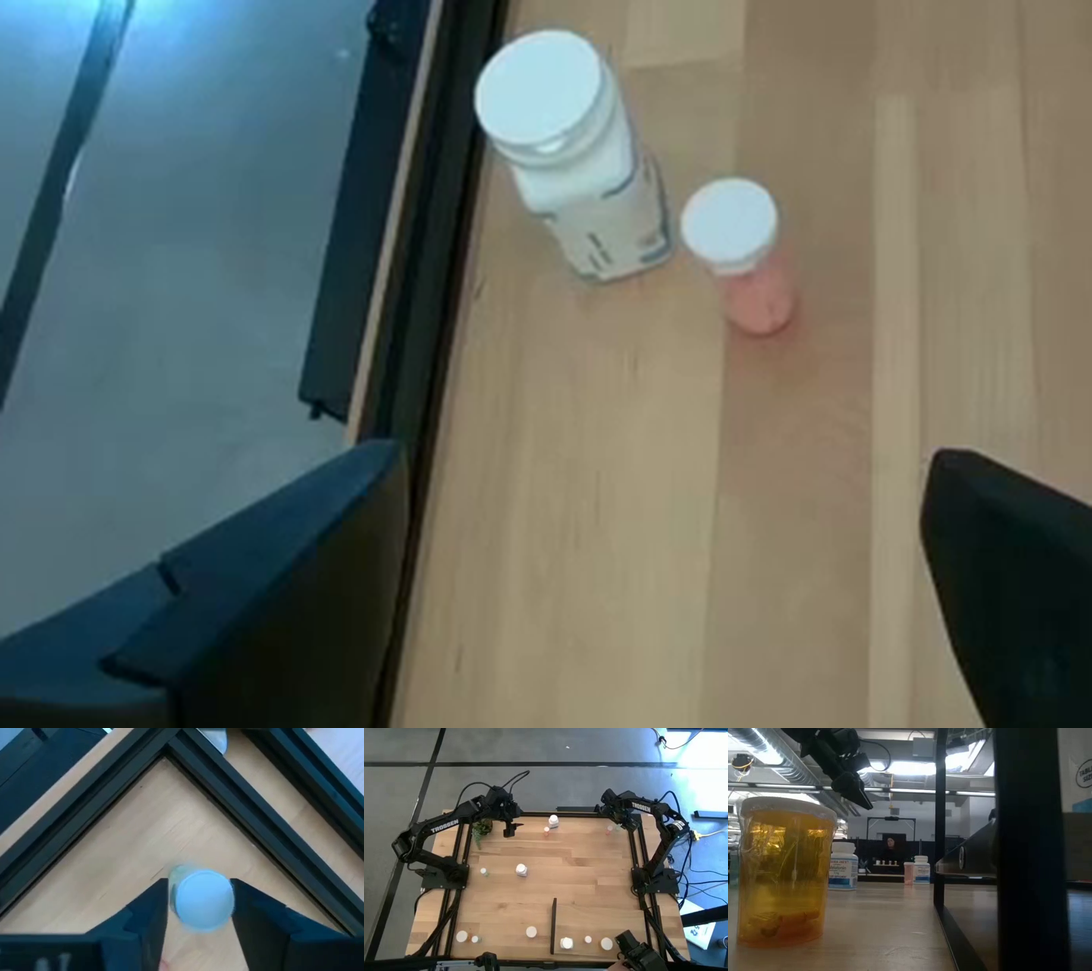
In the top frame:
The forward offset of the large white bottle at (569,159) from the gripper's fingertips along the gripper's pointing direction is 19.4 centimetres.
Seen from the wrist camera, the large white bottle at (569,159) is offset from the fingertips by 1.3 centimetres left.
